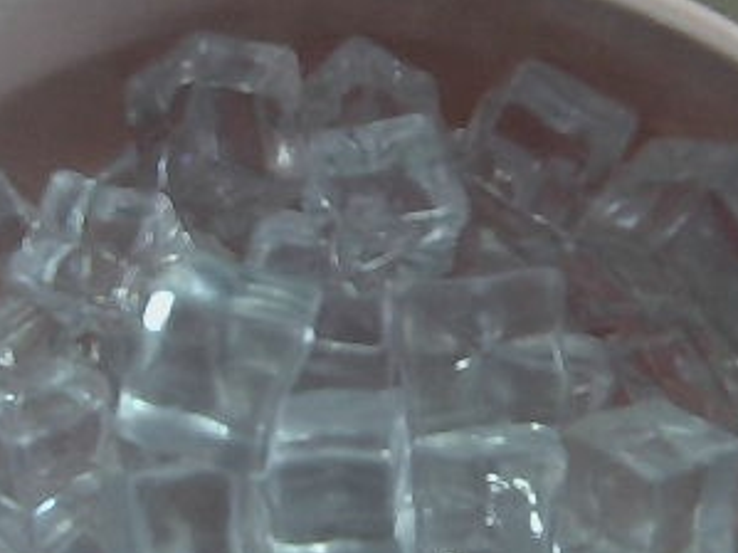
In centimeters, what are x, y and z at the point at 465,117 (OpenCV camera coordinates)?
(1.4, -2.4, 16.9)

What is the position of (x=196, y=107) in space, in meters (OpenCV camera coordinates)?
(-0.026, -0.025, 0.171)

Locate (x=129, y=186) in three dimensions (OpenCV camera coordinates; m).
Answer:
(-0.036, -0.013, 0.170)

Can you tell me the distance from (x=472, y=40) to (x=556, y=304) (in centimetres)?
4.1

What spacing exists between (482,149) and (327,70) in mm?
27

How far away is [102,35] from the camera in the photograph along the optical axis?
0.519 feet

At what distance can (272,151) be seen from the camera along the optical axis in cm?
16.8

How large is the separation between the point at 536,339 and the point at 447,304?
0.047 feet

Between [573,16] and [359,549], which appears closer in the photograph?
[573,16]

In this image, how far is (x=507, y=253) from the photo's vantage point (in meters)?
0.168

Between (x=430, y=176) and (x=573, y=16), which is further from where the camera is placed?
(x=430, y=176)

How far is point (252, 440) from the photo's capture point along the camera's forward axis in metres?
0.166

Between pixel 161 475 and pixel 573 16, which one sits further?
pixel 161 475

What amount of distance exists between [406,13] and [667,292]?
0.183ft

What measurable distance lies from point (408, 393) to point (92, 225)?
0.170ft

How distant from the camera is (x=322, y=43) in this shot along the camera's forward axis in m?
0.172

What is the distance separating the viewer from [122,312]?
0.162 metres

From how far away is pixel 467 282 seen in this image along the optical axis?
16.8 cm

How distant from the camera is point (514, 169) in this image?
16.8cm

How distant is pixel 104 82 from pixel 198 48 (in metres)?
0.016

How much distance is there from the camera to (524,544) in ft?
0.568
